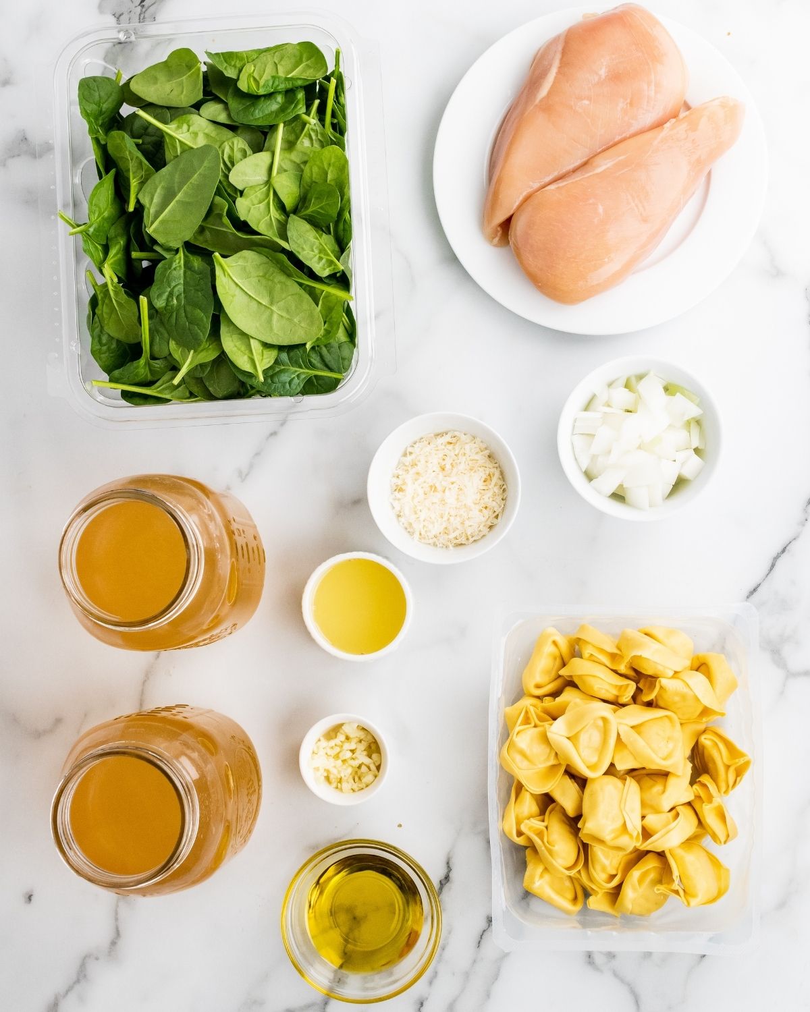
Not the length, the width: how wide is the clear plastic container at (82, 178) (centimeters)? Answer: 21.0 cm
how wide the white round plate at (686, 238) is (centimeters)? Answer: 19.8 cm
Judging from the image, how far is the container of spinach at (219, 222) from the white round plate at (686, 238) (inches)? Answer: 11.0 in
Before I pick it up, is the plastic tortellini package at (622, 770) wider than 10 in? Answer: Nope
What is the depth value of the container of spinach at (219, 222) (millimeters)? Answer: 665 mm
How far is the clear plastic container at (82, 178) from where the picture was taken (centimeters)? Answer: 70.7 cm
